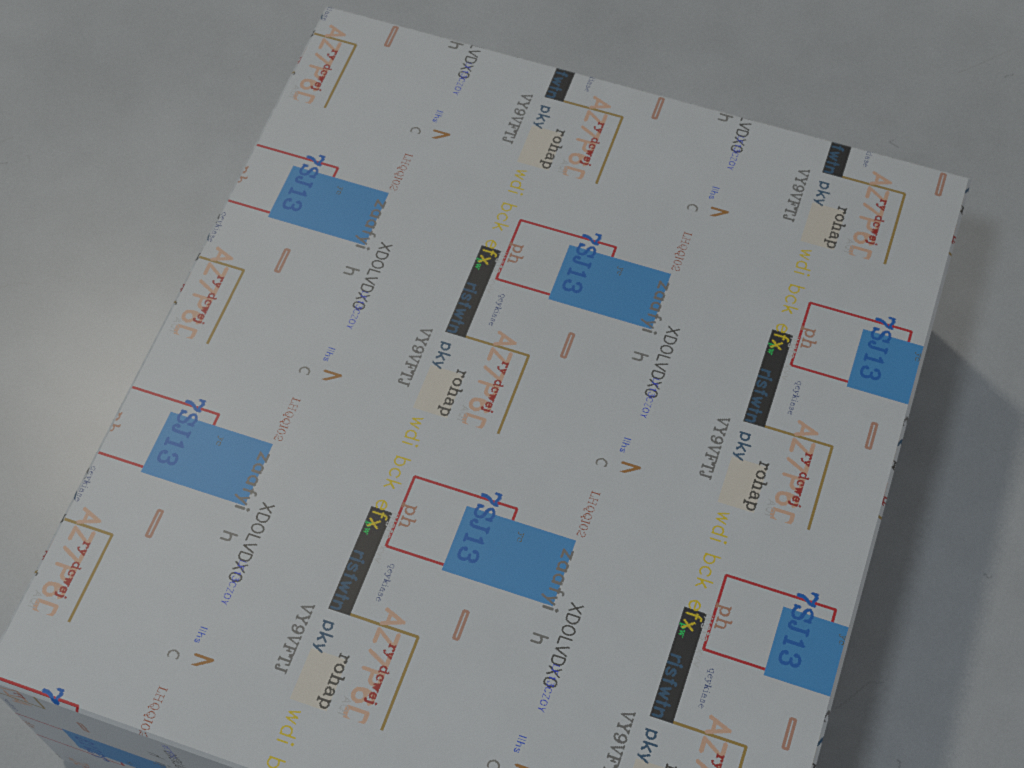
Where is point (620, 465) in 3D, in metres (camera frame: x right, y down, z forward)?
(0.023, 0.017, 0.340)

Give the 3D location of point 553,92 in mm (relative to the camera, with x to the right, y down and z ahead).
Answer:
(10, -69, 385)

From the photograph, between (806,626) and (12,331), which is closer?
(806,626)

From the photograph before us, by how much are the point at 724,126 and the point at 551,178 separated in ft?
0.141

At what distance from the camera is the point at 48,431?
41.6 cm

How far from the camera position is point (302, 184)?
37.4 cm

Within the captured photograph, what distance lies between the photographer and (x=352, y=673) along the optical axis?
0.320 m

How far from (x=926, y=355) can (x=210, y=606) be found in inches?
7.88

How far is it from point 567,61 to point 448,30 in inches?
1.43

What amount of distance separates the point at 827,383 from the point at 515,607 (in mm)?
83

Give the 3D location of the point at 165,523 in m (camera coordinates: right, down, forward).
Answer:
(-0.071, 0.029, 0.335)

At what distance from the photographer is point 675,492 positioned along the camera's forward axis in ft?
1.105

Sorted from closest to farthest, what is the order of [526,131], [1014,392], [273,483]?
[273,483] → [526,131] → [1014,392]

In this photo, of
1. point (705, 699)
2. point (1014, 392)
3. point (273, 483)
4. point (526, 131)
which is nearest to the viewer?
point (705, 699)

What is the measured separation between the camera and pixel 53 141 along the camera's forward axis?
458 mm

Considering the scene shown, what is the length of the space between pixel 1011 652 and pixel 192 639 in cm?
19.2

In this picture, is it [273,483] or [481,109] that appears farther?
[481,109]

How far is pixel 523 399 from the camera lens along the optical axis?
1.140ft

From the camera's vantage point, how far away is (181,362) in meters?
0.353

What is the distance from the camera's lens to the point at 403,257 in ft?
1.196

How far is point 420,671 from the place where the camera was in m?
0.320

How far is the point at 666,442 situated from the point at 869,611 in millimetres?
83

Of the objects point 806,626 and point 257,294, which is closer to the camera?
point 806,626
